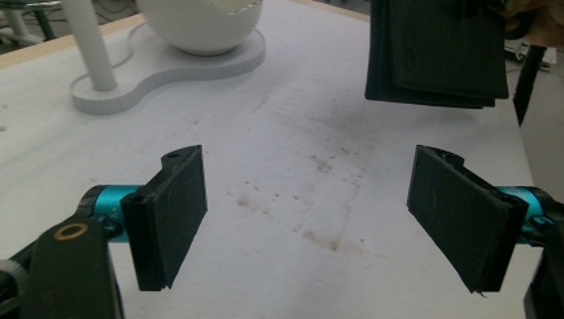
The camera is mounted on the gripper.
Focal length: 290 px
the spot at [363, 120] depth value:
300mm
distance between the spot at [135, 172] and the spot at [503, 259]:
219mm
measured distance the spot at [363, 120] to the spot at [463, 235]:
233mm
camera range gap the spot at [135, 172] over the spot at [463, 235]:
136mm
viewer distance to the spot at [514, 269]:
195mm
measured depth of the spot at [502, 215]:
66mm
more distant: the spot at [503, 259] or the spot at [261, 239]:
The spot at [261, 239]
